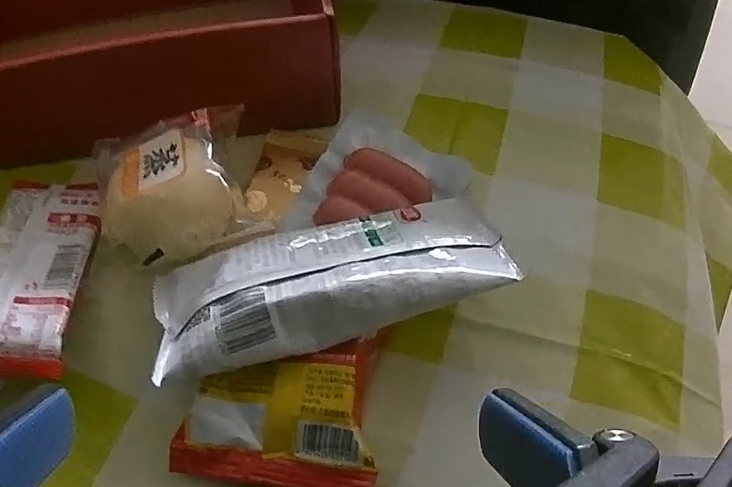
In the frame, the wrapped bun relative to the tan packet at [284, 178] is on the left.
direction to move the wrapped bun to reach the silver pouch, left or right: right
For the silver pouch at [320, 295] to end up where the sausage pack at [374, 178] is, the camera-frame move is 1.2 inches to the right, 2.0 inches up and 2.8 inches forward.
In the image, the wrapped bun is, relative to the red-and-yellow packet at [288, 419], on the left.
